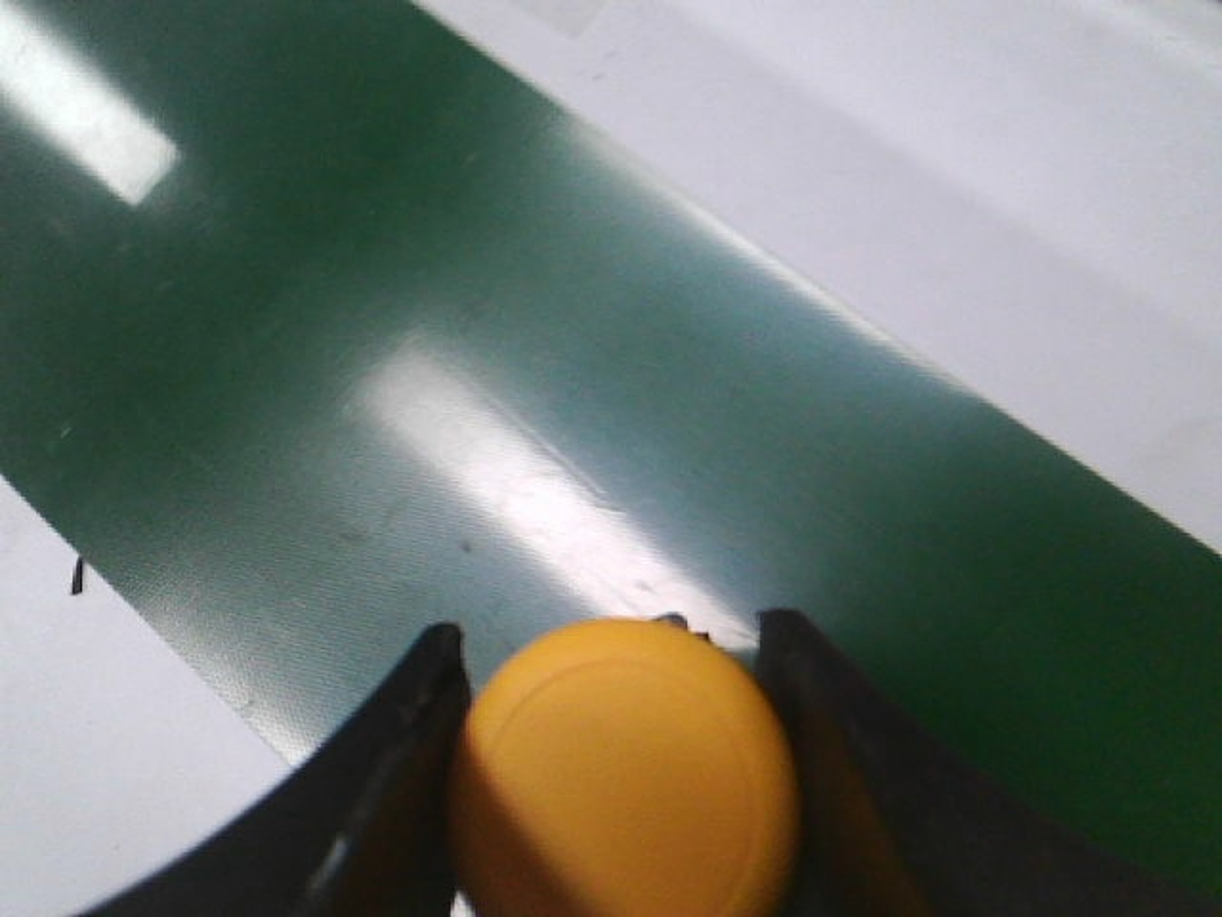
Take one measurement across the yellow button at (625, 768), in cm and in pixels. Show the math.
True span ~ 3.4 cm
Opposite edges: (453, 768), (793, 768)
Span in the image = 793 - 453 = 340 px
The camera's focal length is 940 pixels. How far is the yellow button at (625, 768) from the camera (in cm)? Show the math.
Distance = focal length * true span / span in the image = 940 * 3.4 / 340 = 9.4 cm
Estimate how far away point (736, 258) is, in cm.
20.6
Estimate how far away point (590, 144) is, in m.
0.217
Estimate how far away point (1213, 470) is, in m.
0.250
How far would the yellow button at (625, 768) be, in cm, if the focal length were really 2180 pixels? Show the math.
Distance = focal length * true span / span in the image = 2180 * 3.4 / 340 = 21.8 cm
